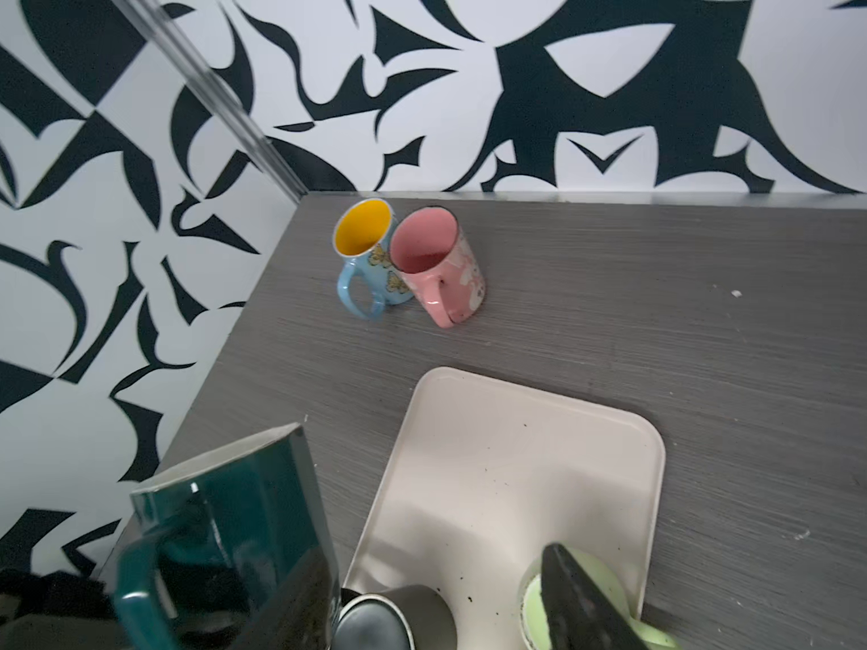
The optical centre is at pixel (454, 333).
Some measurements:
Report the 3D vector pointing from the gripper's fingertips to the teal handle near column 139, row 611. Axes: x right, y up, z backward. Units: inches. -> -4.1, -1.5, -1.7
